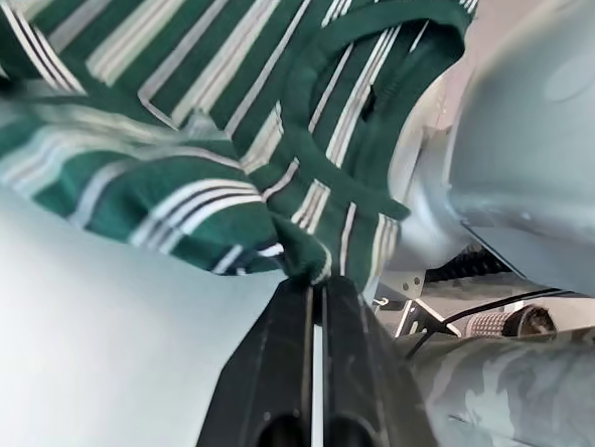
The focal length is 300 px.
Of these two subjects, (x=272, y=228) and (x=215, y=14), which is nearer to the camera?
(x=272, y=228)

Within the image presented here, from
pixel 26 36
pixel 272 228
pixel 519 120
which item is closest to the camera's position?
pixel 272 228

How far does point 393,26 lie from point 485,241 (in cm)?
16.1

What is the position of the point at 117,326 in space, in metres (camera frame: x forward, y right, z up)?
(0.136, -0.081, -0.046)

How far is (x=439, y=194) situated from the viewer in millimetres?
212

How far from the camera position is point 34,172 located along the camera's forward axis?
117mm

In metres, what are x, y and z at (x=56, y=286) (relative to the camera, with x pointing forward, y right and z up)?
(0.130, -0.101, -0.027)

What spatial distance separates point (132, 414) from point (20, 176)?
10.7 centimetres

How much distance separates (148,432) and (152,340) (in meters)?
0.04

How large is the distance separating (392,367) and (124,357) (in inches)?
5.01

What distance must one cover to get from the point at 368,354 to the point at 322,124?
149 millimetres

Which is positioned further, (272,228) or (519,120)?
(519,120)

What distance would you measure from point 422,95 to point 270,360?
21.1 cm

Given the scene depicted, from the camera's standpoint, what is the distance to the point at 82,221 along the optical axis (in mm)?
117

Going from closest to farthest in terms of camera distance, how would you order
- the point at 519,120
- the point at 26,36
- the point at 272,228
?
the point at 272,228 → the point at 26,36 → the point at 519,120

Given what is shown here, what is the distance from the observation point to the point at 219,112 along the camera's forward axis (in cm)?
15.5

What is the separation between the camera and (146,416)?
0.13 meters

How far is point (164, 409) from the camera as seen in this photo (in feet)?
0.45

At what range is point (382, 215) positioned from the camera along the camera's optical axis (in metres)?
0.17

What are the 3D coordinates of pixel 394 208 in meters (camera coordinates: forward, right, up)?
(0.169, 0.054, 0.008)

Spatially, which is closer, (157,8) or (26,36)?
(26,36)

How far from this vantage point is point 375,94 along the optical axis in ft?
0.68

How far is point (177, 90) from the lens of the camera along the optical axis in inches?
5.88
